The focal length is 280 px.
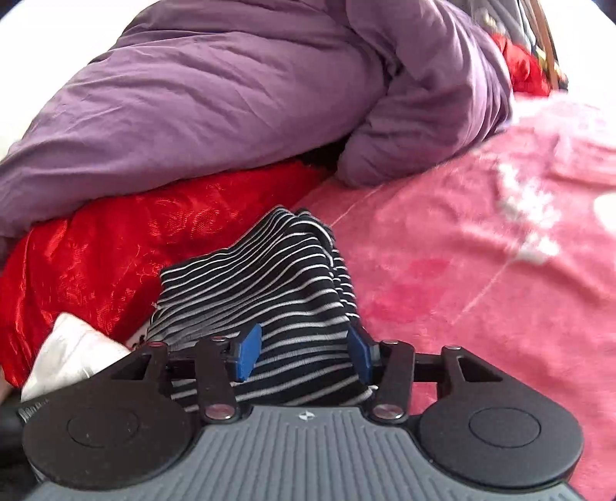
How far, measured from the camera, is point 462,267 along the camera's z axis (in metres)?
0.24

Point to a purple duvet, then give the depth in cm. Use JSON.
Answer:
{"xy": [231, 96], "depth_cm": 29.3}

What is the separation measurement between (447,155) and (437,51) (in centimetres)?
14.6

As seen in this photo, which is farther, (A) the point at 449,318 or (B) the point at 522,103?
(B) the point at 522,103

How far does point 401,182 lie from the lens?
388 millimetres

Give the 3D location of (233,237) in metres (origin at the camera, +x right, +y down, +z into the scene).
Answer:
(-0.084, -0.028, 0.340)

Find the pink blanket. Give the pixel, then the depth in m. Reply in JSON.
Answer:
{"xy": [481, 270], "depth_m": 0.227}

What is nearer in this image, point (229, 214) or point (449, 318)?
point (449, 318)

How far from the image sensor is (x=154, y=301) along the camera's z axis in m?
0.30

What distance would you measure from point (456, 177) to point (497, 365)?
0.28m

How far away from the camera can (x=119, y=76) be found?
281 mm

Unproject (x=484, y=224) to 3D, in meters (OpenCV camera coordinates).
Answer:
(0.198, -0.039, 0.266)

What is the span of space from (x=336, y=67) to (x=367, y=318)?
32.4 cm

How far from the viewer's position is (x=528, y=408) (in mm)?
47

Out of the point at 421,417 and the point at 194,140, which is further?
the point at 194,140

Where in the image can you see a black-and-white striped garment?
[270, 285]

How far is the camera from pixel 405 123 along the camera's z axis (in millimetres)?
340

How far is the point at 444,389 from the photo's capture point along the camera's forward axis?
0.231 feet

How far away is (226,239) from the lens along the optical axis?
0.34 metres

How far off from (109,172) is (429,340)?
360 mm

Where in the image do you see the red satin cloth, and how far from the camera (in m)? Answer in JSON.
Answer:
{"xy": [116, 247], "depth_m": 0.287}
